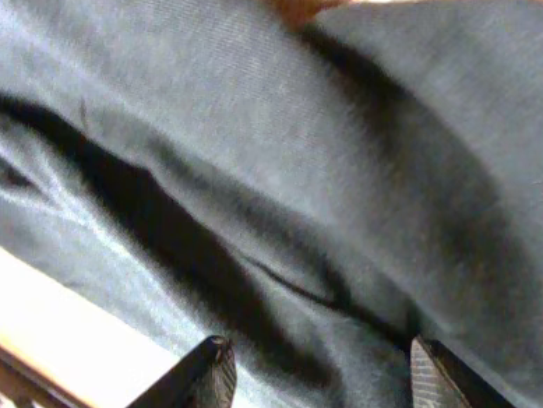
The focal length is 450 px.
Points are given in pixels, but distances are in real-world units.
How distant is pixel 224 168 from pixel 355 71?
4.9cm

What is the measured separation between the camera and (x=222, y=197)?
131 millimetres

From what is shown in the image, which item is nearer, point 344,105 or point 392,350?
point 344,105

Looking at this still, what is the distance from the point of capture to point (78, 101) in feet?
0.488

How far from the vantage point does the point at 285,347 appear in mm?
136

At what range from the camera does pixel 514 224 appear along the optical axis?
3.40 inches

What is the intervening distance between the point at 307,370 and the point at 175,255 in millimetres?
55

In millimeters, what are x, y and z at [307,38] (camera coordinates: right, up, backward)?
(8, 34, -92)

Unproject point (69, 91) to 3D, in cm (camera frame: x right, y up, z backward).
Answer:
(-6.3, 3.6, -14.9)

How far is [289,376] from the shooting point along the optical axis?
13.7cm

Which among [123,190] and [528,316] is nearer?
[528,316]

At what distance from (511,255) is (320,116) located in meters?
0.049

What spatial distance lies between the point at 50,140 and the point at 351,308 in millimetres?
116

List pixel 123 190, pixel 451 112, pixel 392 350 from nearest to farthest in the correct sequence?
pixel 451 112
pixel 392 350
pixel 123 190

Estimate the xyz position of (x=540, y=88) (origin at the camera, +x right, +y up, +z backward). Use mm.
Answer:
(45, 19, -70)

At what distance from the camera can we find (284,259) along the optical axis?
0.408 ft

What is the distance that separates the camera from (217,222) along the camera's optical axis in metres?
0.134

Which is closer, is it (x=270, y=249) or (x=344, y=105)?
(x=344, y=105)

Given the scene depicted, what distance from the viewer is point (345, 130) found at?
3.65 inches

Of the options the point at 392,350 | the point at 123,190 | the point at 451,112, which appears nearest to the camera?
the point at 451,112

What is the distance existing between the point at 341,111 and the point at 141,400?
6.2 centimetres

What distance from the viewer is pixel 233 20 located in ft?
0.323
